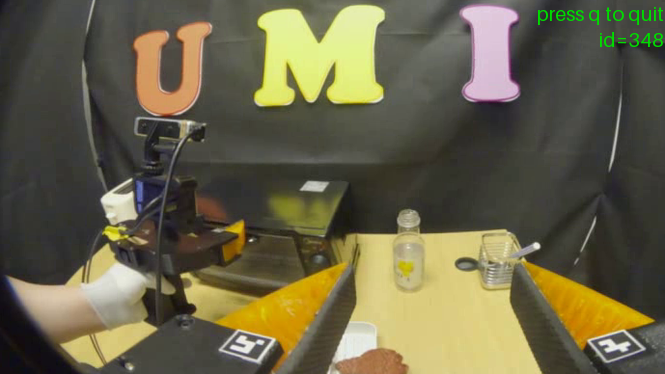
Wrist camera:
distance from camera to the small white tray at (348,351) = 17.4 inches
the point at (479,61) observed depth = 25.1 inches
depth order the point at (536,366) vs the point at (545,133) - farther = the point at (545,133)
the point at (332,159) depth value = 32.0 inches
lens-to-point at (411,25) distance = 25.6 inches
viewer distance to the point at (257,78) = 30.2 inches
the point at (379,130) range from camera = 30.0 inches
